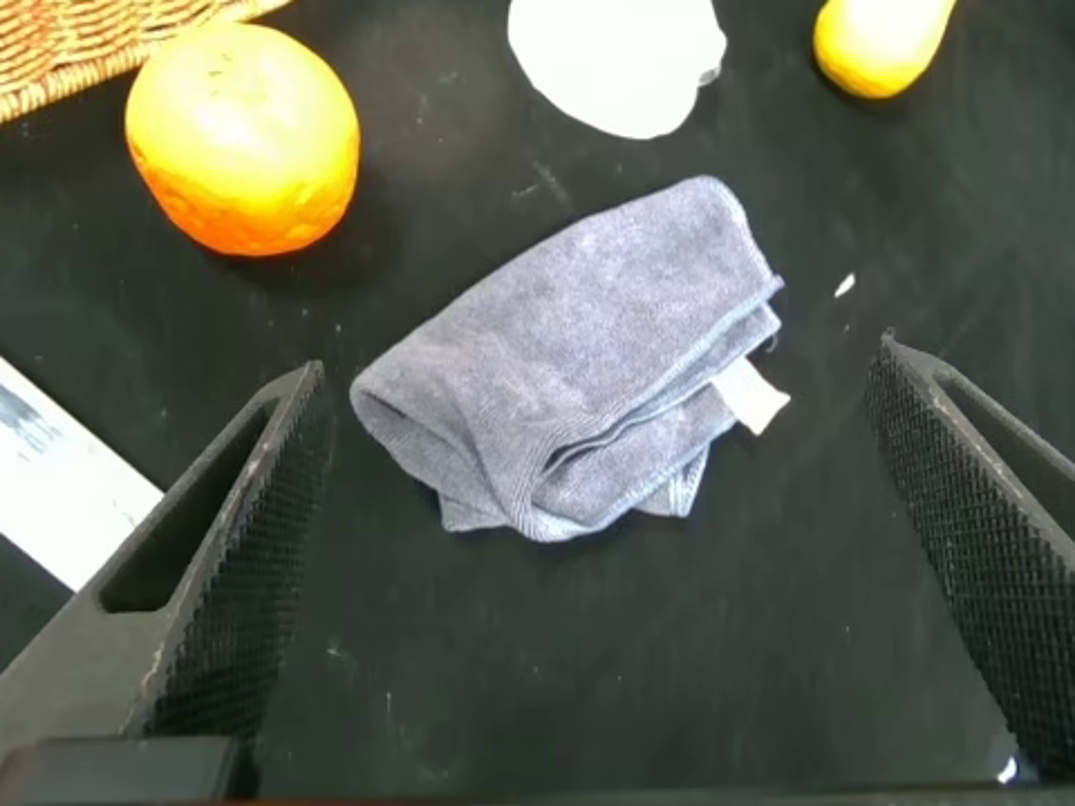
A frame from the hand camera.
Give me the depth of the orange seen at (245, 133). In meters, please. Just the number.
0.211

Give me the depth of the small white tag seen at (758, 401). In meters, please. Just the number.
0.302

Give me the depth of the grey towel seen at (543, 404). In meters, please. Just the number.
0.253

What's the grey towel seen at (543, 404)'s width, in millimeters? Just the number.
120

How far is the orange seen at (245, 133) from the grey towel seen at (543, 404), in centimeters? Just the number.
12.5

